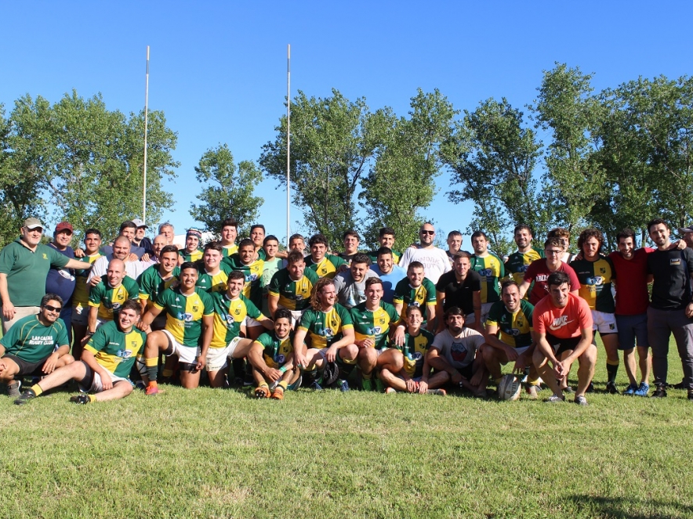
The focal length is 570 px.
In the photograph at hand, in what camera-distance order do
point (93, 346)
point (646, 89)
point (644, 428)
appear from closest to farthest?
point (644, 428) < point (93, 346) < point (646, 89)

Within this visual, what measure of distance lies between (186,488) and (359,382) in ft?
12.5

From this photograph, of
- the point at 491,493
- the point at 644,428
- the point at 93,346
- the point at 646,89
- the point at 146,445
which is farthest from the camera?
the point at 646,89

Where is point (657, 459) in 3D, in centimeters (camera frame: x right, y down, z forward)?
(222, 144, 412)

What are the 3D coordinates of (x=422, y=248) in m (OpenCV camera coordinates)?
(1.10, -0.16, 8.29)

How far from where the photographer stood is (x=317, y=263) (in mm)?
7836

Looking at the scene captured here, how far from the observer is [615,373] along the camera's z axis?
23.8 feet

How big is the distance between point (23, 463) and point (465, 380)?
474 centimetres

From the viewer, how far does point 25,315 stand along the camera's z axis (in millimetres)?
6863

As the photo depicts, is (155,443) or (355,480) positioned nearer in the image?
(355,480)

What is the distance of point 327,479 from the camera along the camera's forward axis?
11.9 ft

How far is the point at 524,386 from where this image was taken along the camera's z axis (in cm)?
697

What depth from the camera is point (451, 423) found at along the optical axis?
16.8ft

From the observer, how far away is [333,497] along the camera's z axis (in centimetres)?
336

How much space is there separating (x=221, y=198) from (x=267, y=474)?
112ft

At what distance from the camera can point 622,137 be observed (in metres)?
33.0

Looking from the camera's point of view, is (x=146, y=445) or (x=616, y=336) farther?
(x=616, y=336)

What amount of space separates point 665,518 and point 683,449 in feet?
4.95

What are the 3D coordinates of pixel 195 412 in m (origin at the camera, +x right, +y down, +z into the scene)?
(-1.46, 1.48, 5.45)

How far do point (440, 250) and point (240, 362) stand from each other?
3.30 m

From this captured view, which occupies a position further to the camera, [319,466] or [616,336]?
[616,336]

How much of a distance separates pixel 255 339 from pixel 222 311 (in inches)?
21.7

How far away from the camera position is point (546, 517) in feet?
10.3
